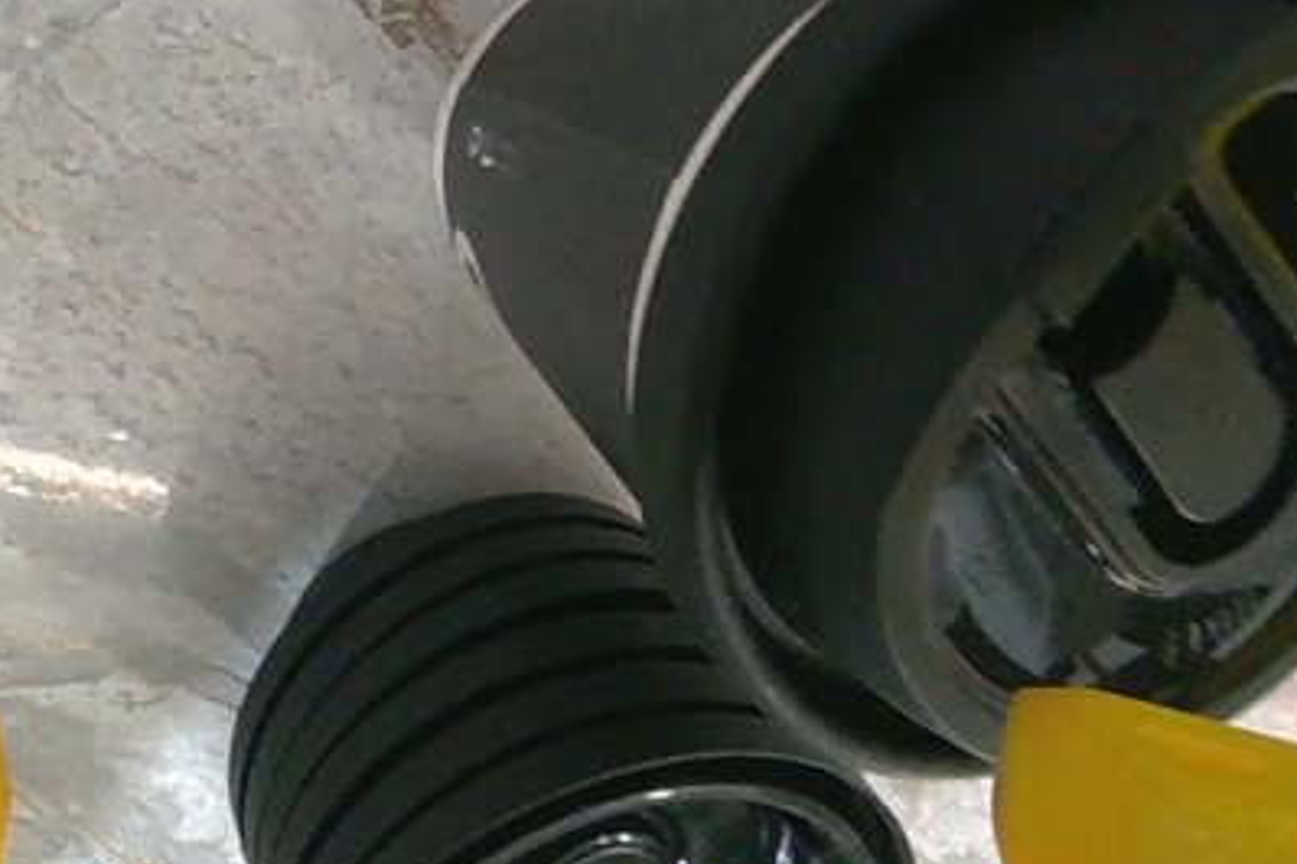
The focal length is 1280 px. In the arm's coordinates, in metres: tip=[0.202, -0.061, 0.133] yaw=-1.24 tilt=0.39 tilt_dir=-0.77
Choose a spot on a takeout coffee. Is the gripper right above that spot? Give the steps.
Takeout coffee: pixel (884, 321)
Going straight down, the gripper lands at: (224, 311)
Error right in the picture ≈ 0.034 m
Error up in the picture ≈ 0.029 m
Picture right, in the arm's axes = (cos(yaw), sin(yaw)) = (cos(-1.24), sin(-1.24)) = (0.325, -0.946)
Picture up, in the arm's axes = (-sin(yaw), cos(yaw)) = (0.946, 0.325)
Move = error right × picture right + error up × picture up = 0.034 × (0.325, -0.946) + 0.029 × (0.946, 0.325) = (0.038, -0.023) m
Target = tip + move = (0.202, -0.061) + (0.038, -0.023) = (0.240, -0.084) m
Distance to move = √(0.038² + (-0.023)²) = 0.044 m
Lined up (within 0.02 m)? 0.044 ≥ 0.02, so no
